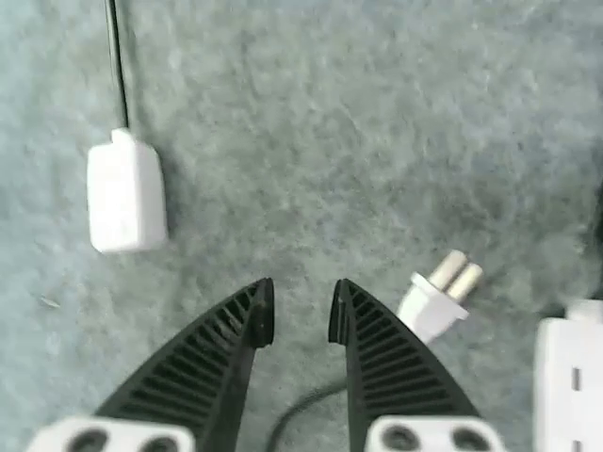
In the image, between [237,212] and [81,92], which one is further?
[81,92]

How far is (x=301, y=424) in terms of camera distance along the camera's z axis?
180mm

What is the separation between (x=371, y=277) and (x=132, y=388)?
0.348 feet

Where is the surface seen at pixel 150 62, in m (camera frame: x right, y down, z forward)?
(-0.082, -0.084, 0.217)

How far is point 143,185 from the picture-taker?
196 mm

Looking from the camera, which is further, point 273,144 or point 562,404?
point 273,144

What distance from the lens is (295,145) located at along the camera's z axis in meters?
0.188

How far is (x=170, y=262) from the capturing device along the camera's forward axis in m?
0.207

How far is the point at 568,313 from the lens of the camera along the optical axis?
14.8 cm

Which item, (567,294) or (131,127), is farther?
(131,127)

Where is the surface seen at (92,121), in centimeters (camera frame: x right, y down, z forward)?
(-11.7, -5.7, 22.8)

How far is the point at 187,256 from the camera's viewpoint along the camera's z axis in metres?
0.204

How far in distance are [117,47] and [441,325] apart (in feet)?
0.689

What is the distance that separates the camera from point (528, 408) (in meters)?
0.152

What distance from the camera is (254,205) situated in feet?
0.633

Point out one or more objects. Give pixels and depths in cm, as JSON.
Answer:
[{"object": "loose two-prong plug", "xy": [439, 294], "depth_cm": 16.1}]

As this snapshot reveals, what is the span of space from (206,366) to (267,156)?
11.5 cm

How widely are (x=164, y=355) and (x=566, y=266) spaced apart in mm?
135
